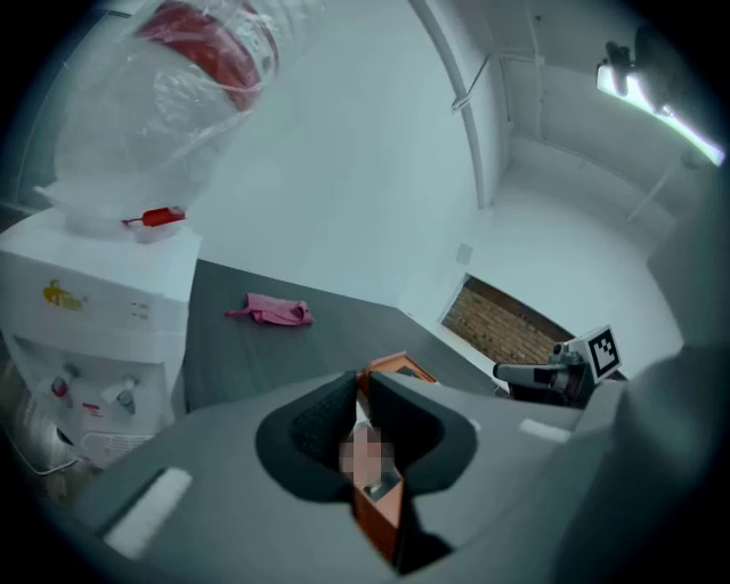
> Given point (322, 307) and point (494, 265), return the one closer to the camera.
point (322, 307)
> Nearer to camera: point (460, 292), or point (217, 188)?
point (217, 188)
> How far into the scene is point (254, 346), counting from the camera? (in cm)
24.2
